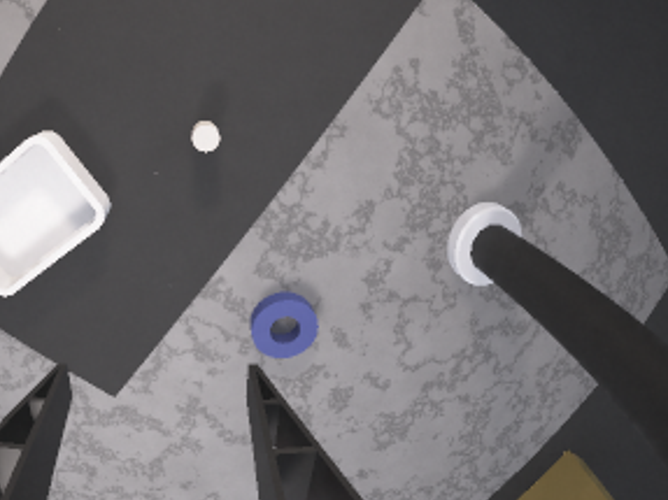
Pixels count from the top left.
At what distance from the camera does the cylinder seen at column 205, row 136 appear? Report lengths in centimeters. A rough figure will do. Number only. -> 39
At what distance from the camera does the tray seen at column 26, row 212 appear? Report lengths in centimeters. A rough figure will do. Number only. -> 40
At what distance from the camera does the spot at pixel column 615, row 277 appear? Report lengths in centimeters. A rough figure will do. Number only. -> 64
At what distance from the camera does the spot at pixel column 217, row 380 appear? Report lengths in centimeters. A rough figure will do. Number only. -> 52
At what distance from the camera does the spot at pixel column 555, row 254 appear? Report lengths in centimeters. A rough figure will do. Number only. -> 59
